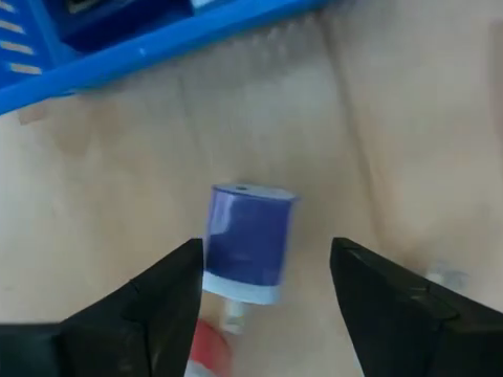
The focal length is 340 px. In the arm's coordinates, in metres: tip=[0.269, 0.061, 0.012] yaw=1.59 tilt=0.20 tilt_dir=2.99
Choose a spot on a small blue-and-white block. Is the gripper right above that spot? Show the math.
Small blue-and-white block: at (248, 243)
Spot straight below the gripper: (270, 250)
Offset right in the image ≈ -0.007 m
Offset up in the image ≈ 0.003 m
Image right, in the arm's axes = (cos(yaw), sin(yaw)) = (cos(1.59), sin(1.59)) = (-0.019, 1.000)
Image up, in the arm's axes = (-sin(yaw), cos(yaw)) = (-1.000, -0.019)
Move = offset right × image right + offset up × image up = -0.007 × (-0.019, 1.000) + 0.003 × (-1.000, -0.019) = (-0.003, -0.007) m
Target = tip + move = (0.269, 0.061) + (-0.003, -0.007) = (0.266, 0.054) m
Length of the move = √((-0.003)² + (-0.007)²) = 0.008 m
Lined up (within 0.02 m)? 0.008 < 0.02, so yes
